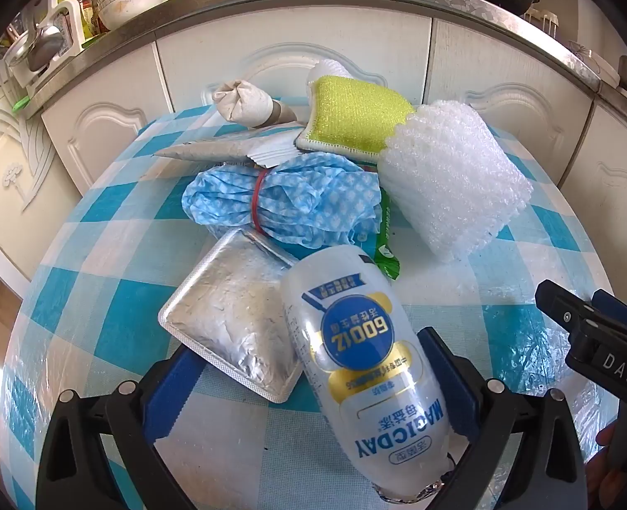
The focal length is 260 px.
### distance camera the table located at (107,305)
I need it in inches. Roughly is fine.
Approximately 5 inches.

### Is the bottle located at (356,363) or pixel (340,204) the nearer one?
The bottle located at (356,363).

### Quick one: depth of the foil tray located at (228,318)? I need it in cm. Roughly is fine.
Approximately 10 centimeters.

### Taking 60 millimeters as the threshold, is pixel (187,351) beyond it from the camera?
Yes.

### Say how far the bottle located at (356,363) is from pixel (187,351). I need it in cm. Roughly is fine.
Approximately 7 centimeters.

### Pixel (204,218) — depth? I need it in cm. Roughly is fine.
Approximately 11 centimeters.

